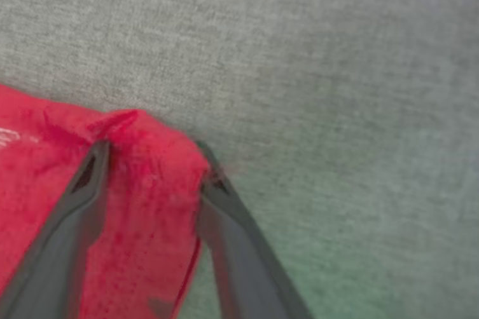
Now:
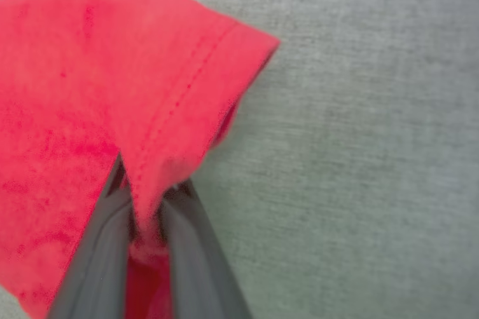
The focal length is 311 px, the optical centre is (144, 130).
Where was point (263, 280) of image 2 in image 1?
out of view
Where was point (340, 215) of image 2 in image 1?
out of view
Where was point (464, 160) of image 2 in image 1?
out of view
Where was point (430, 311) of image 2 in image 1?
out of view
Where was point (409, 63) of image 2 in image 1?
out of view
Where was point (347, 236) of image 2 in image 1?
out of view
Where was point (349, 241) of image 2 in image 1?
out of view
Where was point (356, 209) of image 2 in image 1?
out of view
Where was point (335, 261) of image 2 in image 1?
out of view
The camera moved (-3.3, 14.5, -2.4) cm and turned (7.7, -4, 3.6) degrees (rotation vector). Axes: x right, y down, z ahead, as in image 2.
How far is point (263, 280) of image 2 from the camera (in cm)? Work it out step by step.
In image 1: out of view, so can't triangulate
Estimated depth ≈ 11.1 cm
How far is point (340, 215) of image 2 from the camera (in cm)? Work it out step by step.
In image 1: out of view, so can't triangulate
Estimated depth ≈ 10.4 cm
